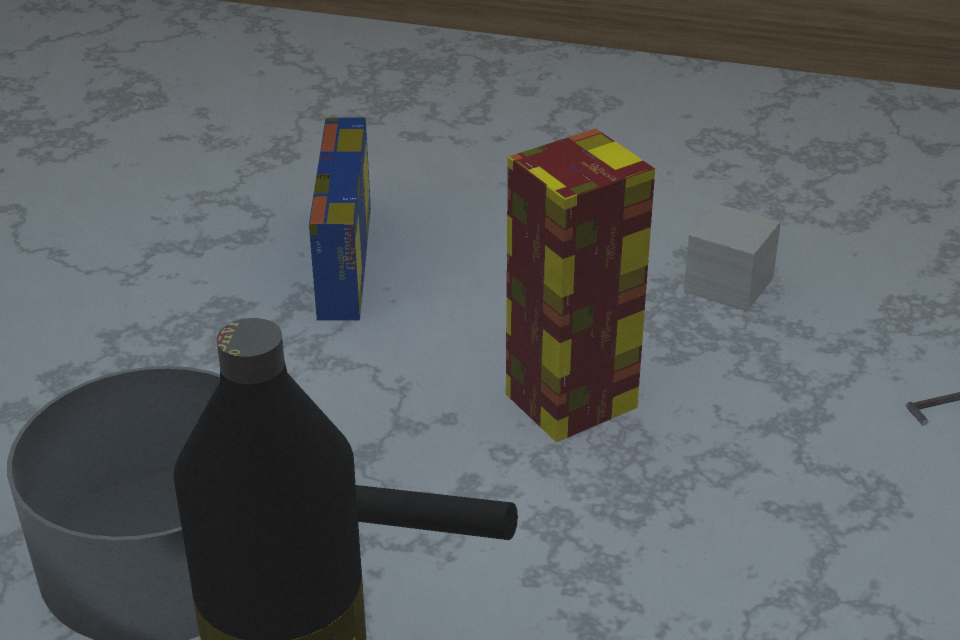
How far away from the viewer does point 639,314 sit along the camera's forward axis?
1.08 metres

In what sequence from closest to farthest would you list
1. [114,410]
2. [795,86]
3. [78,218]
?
[114,410], [78,218], [795,86]

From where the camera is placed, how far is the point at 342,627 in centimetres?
76.2

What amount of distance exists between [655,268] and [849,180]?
24.7 cm

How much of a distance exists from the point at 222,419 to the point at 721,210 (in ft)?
2.18

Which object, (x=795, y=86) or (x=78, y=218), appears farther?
(x=795, y=86)

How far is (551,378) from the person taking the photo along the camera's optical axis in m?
1.08

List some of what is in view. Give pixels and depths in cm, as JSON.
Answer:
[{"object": "box", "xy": [576, 280], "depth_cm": 102.7}, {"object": "pot", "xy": [128, 489], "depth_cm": 105.8}]

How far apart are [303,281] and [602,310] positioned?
0.33 metres

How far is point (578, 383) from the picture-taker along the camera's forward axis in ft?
3.55

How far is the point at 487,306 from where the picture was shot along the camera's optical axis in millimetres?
1246

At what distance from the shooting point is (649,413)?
44.55 inches

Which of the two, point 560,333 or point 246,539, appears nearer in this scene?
point 246,539

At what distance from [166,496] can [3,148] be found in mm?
565

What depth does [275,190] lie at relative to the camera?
1.40m

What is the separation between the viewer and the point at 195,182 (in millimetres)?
1413

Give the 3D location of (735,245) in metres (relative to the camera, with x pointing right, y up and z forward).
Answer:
(0.208, 0.061, 1.215)

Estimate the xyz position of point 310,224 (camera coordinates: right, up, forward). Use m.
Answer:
(-0.133, 0.075, 1.176)
